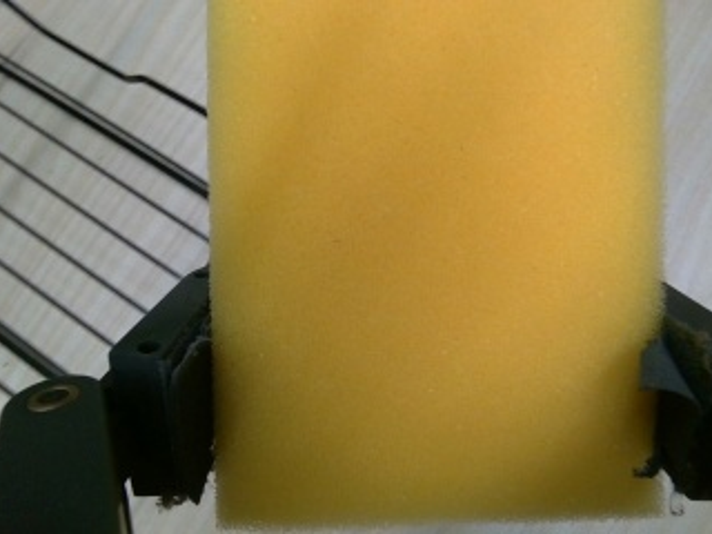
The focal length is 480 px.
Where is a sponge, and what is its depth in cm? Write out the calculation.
Pixel: (434, 254)
Edges: (212, 262), (659, 262)
Span in pixels = 659 - 212 = 447 px
True span ≈ 6.9 cm
Depth = focal length * true span / span in pixels = 480 * 6.9 / 447 = 7.4 cm
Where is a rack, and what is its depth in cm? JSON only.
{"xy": [3, 223], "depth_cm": 23.1}
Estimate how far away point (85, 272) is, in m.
0.223
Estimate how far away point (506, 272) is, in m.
0.071
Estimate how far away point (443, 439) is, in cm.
7.3
